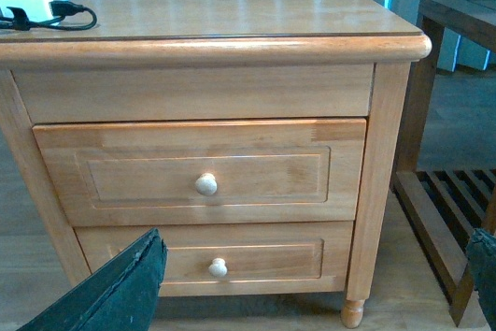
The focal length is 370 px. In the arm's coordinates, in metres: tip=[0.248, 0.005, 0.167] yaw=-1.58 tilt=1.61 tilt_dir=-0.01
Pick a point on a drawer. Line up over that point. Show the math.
Drawer: pixel (203, 172)
Spot straight below the gripper: below the image
Offset right in the image ≈ -0.101 m
Offset up in the image ≈ 0.294 m
Image right, in the arm's axes = (cos(yaw), sin(yaw)) = (cos(-1.58), sin(-1.58)) = (-0.009, -1.000)
Image up, in the arm's axes = (-sin(yaw), cos(yaw)) = (1.000, -0.009)
Move = offset right × image right + offset up × image up = -0.101 × (-0.009, -1.000) + 0.294 × (1.000, -0.009) = (0.295, 0.098) m
Target = tip + move = (0.248, 0.005) + (0.295, 0.098) = (0.543, 0.103) m
Distance to move = √(0.295² + 0.098²) = 0.311 m
Lined up to begin with (within 0.02 m)? 0.311 ≥ 0.02, so no
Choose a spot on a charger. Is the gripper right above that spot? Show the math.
Charger: pixel (24, 4)
Spot straight below the gripper: below the image
Offset right in the image ≈ -0.269 m
Offset up in the image ≈ 0.327 m
Image right, in the arm's axes = (cos(yaw), sin(yaw)) = (cos(-1.58), sin(-1.58)) = (-0.009, -1.000)
Image up, in the arm's axes = (-sin(yaw), cos(yaw)) = (1.000, -0.009)
Move = offset right × image right + offset up × image up = -0.269 × (-0.009, -1.000) + 0.327 × (1.000, -0.009) = (0.329, 0.266) m
Target = tip + move = (0.248, 0.005) + (0.329, 0.266) = (0.577, 0.271) m
Distance to move = √(0.329² + 0.266²) = 0.423 m
Lined up (within 0.02 m)? 0.423 ≥ 0.02, so no
